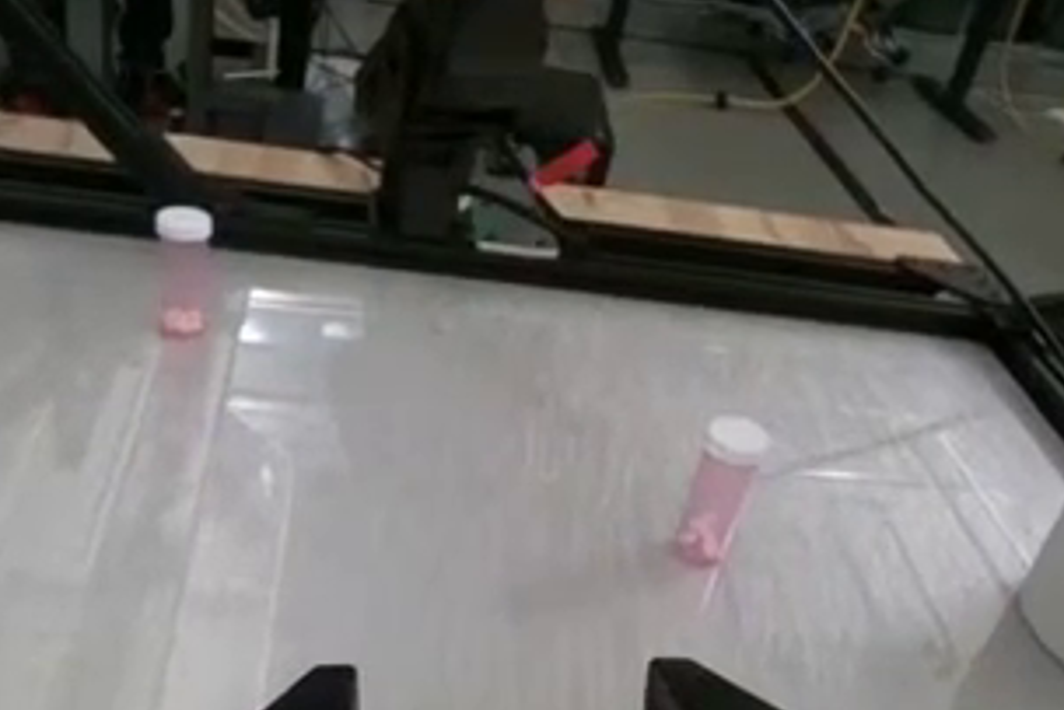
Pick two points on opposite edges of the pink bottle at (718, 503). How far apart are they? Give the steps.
Physical size ≈ 6.6 cm
Opposite edges: (700, 566), (743, 418)
Apparent size = √((743 − 700)² + (566 − 418)²) = 154 px
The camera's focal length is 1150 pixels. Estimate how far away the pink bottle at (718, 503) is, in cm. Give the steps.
Depth = focal length × physical size / apparent size = 1150 × 6.6 / 154 = 49.3 cm
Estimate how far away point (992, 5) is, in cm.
382.7
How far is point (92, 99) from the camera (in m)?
0.629
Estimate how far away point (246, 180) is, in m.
0.718
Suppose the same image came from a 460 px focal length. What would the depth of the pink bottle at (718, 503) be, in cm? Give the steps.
Depth = focal length × physical size / apparent size = 460 × 6.6 / 154 = 19.7 cm
